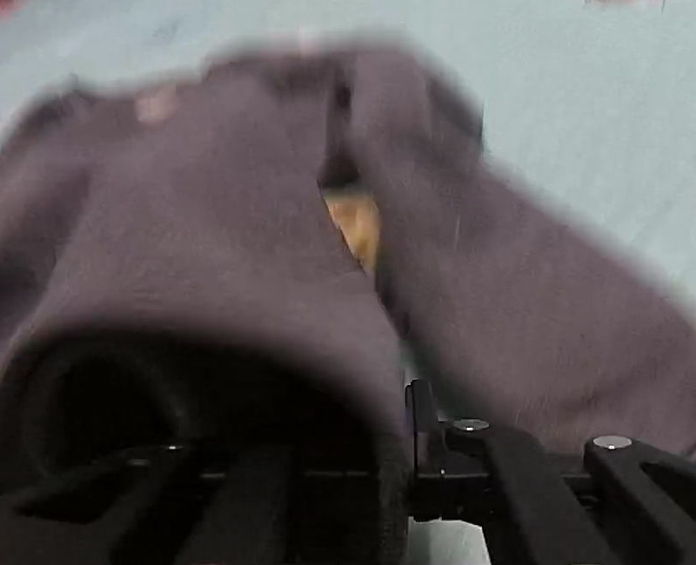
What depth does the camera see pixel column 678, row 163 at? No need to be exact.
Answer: About 28 cm.
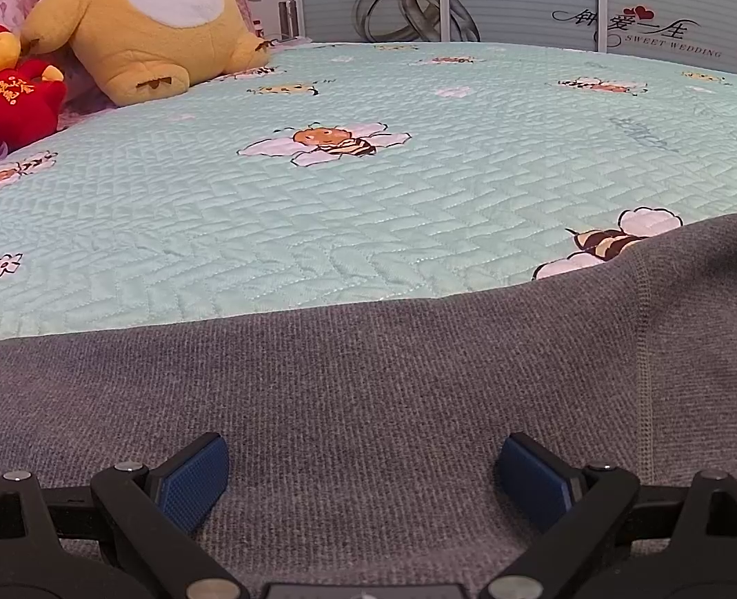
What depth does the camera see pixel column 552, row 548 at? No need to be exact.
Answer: About 7 cm.
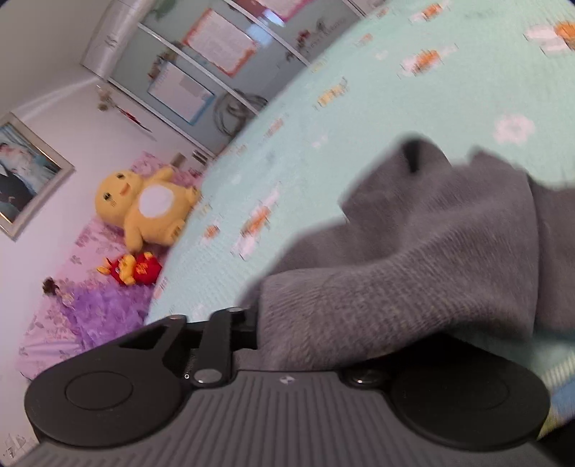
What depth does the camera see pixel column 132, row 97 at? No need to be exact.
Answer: About 215 cm.
